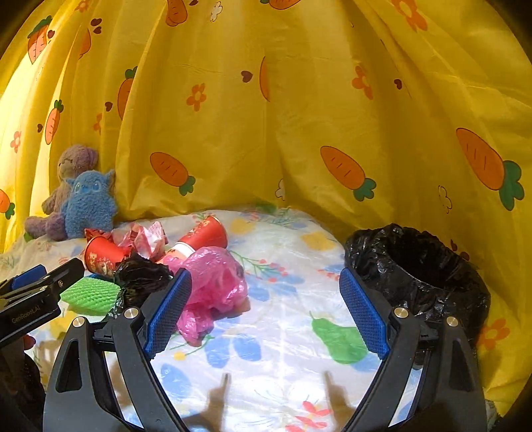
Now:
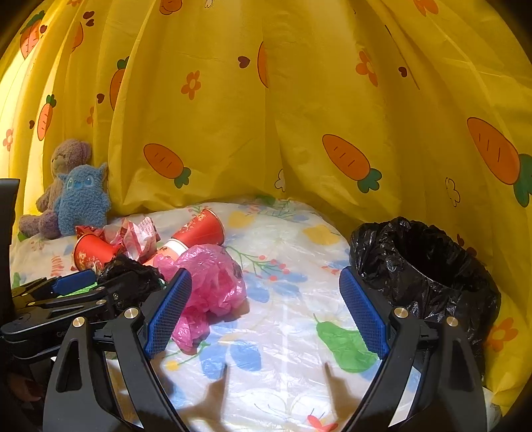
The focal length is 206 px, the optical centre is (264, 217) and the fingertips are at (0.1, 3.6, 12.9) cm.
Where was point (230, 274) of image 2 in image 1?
[233, 274]
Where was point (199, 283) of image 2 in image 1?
[206, 281]
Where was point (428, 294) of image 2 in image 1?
[417, 294]
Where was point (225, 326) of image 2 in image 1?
[228, 321]
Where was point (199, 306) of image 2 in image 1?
[204, 303]
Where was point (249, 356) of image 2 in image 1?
[250, 348]
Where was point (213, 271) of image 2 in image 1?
[219, 270]
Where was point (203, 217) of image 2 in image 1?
[208, 223]
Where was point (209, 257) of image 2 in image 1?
[215, 258]
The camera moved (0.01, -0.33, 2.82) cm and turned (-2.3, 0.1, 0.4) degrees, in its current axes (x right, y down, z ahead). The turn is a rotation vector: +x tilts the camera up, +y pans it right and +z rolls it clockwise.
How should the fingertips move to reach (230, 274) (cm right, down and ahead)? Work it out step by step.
Same point in image 1: (233, 274)
Lens distortion: small
Corrected for the turn = (233, 274) rotated by (2.3, -0.1, -0.4) degrees = (233, 265)
Disparity in y = 265 − 274 = -9 px, too small to triangulate
Depth ≈ 21.8 cm
Right of the camera ≈ -3.7 cm
Down from the camera ≈ 6.2 cm
From the fingertips = (right, down, depth) − fingertips = (-3.7, 6.2, 21.8) − (0.1, 3.6, 12.9) = (-3.8, 2.6, 8.9) cm
Would closing now pinch that exact spot? no
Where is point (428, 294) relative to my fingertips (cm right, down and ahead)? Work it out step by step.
Same point in image 1: (417, 294)
Lens distortion: too large to triangulate
Depth ≈ 18.1 cm
Right of the camera ≈ 20.4 cm
Down from the camera ≈ 9.5 cm
From the fingertips = (right, down, depth) − fingertips = (20.4, 9.5, 18.1) − (0.1, 3.6, 12.9) = (20.3, 5.9, 5.2) cm
Would closing now pinch that exact spot? no
